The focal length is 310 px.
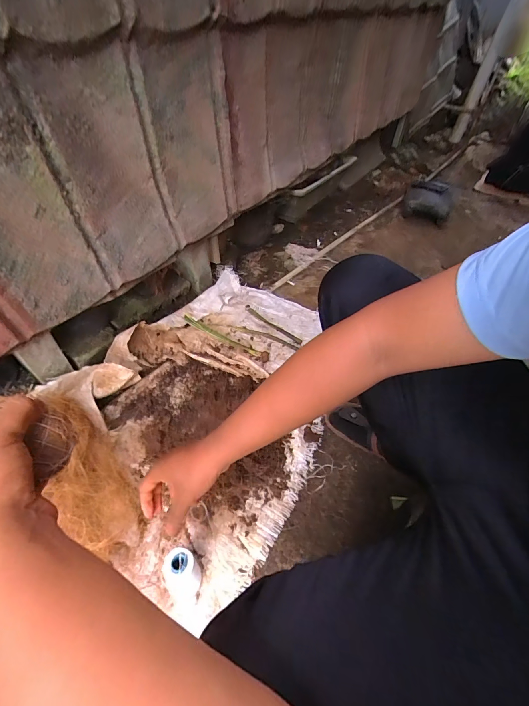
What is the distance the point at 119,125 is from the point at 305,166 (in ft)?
2.238

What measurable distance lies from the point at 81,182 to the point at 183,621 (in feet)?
2.539

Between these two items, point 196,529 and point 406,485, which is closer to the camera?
point 196,529

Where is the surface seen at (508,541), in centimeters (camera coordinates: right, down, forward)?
(24.3, 18.7, 30.9)

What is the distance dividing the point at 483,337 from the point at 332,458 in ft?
1.694

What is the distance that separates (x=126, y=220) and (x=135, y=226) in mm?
22

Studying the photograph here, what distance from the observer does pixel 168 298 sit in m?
0.987

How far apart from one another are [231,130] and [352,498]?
90.5 centimetres

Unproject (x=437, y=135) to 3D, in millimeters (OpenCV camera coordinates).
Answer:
(1112, -1394, 1989)

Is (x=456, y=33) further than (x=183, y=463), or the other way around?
(x=456, y=33)

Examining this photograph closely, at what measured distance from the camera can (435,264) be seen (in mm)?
1051

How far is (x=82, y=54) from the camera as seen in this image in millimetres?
477

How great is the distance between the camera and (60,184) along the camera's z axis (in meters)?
0.527

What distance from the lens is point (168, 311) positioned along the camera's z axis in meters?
1.013

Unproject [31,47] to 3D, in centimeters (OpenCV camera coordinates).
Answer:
(-32.0, -42.0, 42.7)

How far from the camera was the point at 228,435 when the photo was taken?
1.303ft

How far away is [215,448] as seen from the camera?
0.403 meters

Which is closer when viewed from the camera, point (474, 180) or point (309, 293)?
point (309, 293)

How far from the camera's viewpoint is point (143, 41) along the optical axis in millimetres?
539

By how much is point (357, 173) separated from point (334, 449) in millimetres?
1297

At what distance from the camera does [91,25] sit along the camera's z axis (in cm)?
46.7

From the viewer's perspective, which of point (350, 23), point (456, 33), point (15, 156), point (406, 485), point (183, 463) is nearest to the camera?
point (183, 463)

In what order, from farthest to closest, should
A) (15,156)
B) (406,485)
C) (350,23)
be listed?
(350,23)
(406,485)
(15,156)
